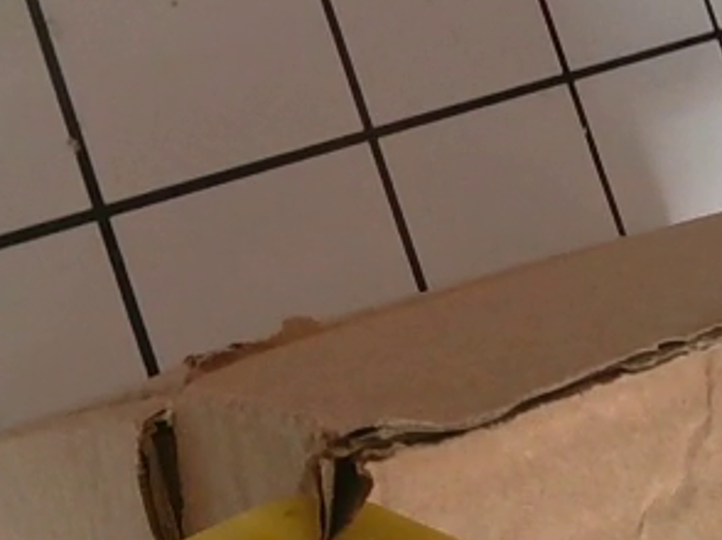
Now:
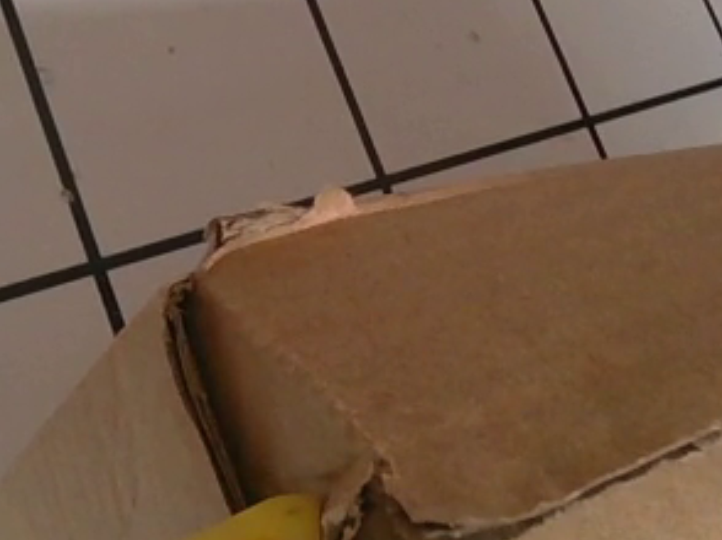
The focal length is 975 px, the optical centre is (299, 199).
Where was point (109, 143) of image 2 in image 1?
[113, 94]
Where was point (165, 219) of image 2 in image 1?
[165, 168]
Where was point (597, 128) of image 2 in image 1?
[577, 84]
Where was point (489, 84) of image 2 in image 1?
[476, 39]
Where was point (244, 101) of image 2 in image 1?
[242, 54]
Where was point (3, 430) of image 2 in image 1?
[13, 364]
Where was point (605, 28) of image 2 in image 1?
out of view
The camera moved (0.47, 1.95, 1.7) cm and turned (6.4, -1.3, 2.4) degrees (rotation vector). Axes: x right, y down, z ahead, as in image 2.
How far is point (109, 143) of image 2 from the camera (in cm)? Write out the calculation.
Match in image 1: (113, 94)
Lens distortion: small
Corrected for the turn = (113, 94) rotated by (-6.4, 1.3, -2.4) degrees = (135, 211)
Shift in y = 211 - 143 = 68 px
Pixels from centre = 211 - 199 = 12 px
Depth = (focal length * move down - pixels from centre * move ahead) / shift = (975 * 1.95 - 12 * 1.7) / 68 = (1901.25 - 20.4) / 68 = 1880.85 / 68 = 27.7 cm
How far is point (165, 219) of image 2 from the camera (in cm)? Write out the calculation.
Match in image 1: (165, 168)
Lens distortion: small
Corrected for the turn = (165, 168) rotated by (-6.4, 1.3, -2.4) degrees = (188, 282)
Shift in y = 282 - 219 = 63 px
Pixels from centre = 282 - 199 = 83 px
Depth = (focal length * move down - pixels from centre * move ahead) / shift = (975 * 1.95 - 83 * 1.7) / 63 = (1901.25 - 141.1) / 63 = 1760.15 / 63 = 27.9 cm
